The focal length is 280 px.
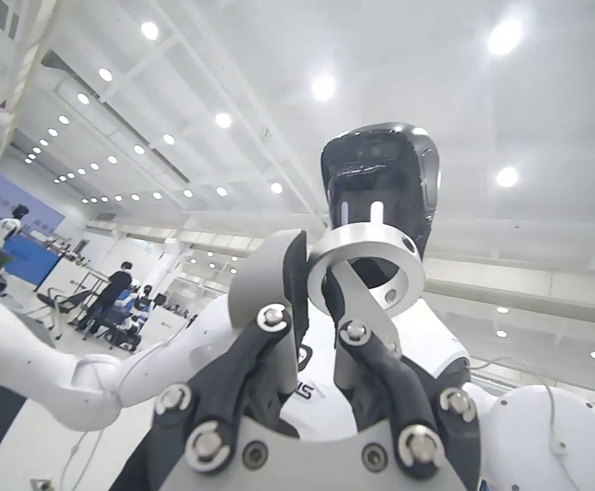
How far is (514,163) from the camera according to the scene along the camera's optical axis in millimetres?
4635

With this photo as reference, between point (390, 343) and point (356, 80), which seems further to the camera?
point (356, 80)

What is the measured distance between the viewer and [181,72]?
18.465ft

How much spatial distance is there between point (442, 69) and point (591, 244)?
4719mm

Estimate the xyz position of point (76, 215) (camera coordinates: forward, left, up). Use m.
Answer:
(8.211, 6.367, 0.857)

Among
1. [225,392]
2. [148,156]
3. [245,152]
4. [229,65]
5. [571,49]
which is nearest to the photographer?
[225,392]

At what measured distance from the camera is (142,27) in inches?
199.53

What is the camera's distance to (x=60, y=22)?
5.448 m

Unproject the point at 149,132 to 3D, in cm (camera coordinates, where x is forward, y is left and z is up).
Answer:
(726.3, 371.2, 284.4)

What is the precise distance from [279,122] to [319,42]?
1.713 meters

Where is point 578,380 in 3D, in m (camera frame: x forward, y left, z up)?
(5.613, -6.510, -3.112)

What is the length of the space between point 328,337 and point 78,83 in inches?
350.27

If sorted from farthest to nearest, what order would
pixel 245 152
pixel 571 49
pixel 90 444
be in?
pixel 245 152
pixel 571 49
pixel 90 444

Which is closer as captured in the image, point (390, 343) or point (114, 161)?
point (390, 343)

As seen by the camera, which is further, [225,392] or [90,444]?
[90,444]

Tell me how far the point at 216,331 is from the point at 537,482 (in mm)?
454

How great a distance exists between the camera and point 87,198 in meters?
8.582

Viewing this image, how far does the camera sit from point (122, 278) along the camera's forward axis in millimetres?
4932

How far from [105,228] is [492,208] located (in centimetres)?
989.1

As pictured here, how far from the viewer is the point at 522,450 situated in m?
0.216

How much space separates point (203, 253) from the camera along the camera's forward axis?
8.496 metres

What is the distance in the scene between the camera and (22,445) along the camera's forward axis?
1698 millimetres

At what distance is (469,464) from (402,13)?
5.065 meters
